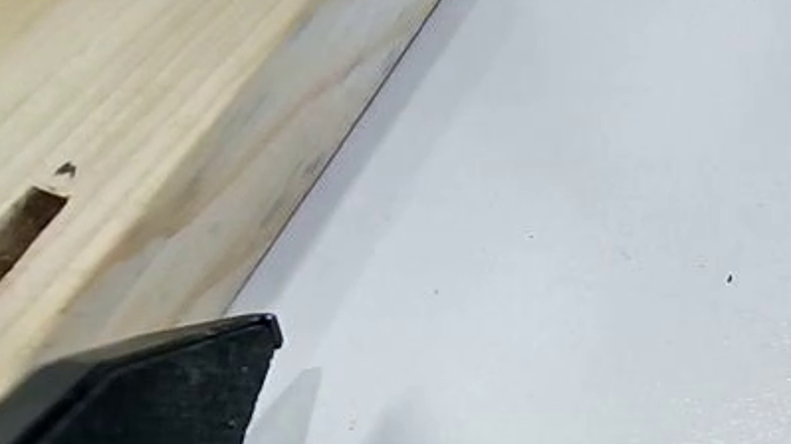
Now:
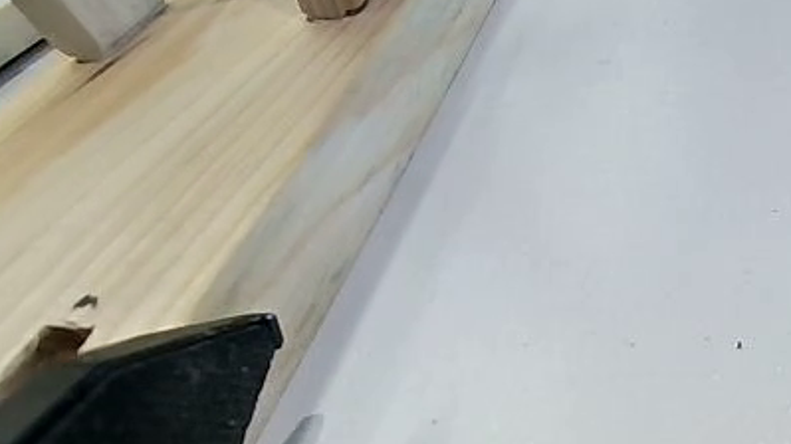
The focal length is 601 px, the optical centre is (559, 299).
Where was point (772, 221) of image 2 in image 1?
[774, 122]
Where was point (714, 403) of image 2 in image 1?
[664, 289]
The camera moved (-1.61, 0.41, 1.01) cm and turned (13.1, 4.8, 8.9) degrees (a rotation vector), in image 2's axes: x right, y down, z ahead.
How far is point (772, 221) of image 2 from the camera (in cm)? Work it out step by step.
Match in image 1: (774, 122)
Lens distortion: small
Corrected for the turn = (774, 122) rotated by (-13.1, -4.8, -8.9) degrees = (693, 241)
Parallax in x = 693 - 772 = -79 px
Pixels from centre = 693 - 559 = 134 px
Depth = (focal length · move right - pixels from centre · move ahead) / parallax = (601 · (-1.61) - 134 · 1.01) / (-79) = (-967.61 - 135.34) / (-79) = -1102.95 / (-79) = 14.0 cm
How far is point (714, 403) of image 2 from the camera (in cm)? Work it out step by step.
Match in image 1: (664, 289)
Lens distortion: small
Corrected for the turn = (664, 289) rotated by (-13.1, -4.8, -8.9) degrees = (622, 415)
Parallax in x = 622 - 714 = -92 px
Pixels from centre = 622 - 559 = 63 px
Depth = (focal length · move right - pixels from centre · move ahead) / parallax = (601 · (-1.61) - 63 · 1.01) / (-92) = (-967.61 - 63.63) / (-92) = -1031.24 / (-92) = 11.2 cm
